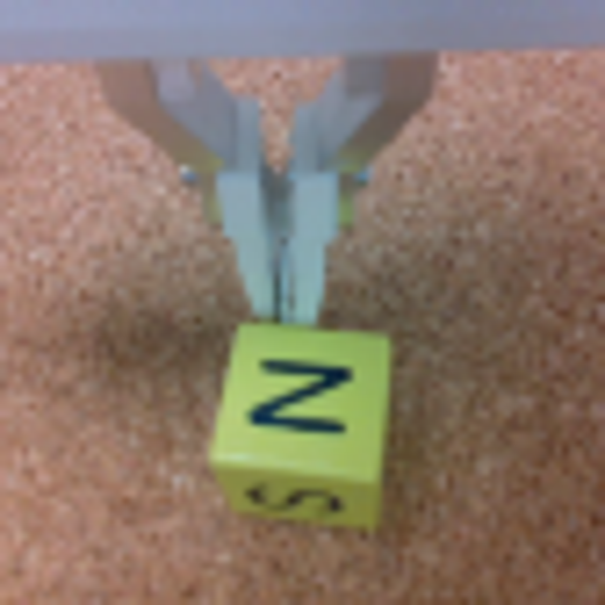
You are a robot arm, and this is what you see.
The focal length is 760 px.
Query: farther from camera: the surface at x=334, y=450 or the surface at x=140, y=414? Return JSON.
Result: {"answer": "surface at x=140, y=414"}
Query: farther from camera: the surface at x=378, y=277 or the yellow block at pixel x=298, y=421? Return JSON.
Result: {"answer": "surface at x=378, y=277"}
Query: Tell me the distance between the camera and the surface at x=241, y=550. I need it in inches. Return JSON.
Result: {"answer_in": 7}
